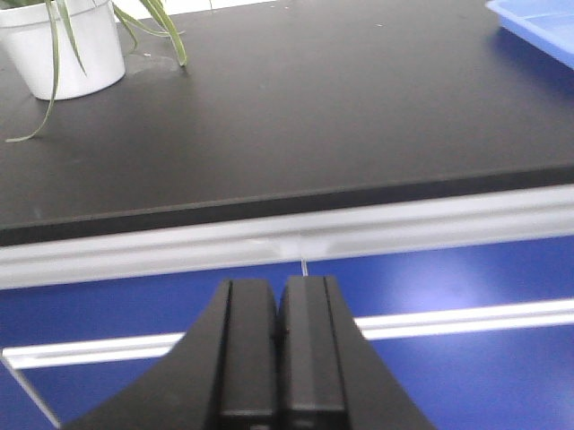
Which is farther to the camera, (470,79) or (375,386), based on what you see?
(470,79)

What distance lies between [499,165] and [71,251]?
40.0cm

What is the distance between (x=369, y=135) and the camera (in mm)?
441

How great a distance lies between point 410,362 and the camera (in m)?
0.566

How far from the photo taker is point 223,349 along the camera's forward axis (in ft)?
0.295

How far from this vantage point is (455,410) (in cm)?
63.3

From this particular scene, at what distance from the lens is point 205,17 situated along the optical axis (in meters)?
0.916

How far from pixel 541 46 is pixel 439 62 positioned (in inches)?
4.42

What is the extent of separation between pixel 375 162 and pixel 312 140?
77 millimetres

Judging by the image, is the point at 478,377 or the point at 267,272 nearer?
the point at 267,272

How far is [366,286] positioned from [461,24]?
447mm

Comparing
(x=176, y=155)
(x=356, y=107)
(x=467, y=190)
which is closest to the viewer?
(x=467, y=190)

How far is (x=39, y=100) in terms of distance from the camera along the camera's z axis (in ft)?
2.107

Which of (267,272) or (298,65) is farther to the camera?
(298,65)

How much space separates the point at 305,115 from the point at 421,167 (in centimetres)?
16.1

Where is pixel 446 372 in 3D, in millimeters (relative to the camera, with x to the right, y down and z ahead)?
(216, 227, 578)

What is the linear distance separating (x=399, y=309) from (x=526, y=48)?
364mm

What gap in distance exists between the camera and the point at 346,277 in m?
0.474

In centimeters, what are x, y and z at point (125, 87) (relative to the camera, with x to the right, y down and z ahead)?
(-22.4, -16.0, 64.5)

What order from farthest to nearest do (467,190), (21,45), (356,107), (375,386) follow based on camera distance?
1. (21,45)
2. (356,107)
3. (467,190)
4. (375,386)

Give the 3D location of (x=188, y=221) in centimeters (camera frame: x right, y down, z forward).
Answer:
(-8.2, 2.3, 40.2)

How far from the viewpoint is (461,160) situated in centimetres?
38.6

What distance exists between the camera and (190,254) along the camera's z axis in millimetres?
448
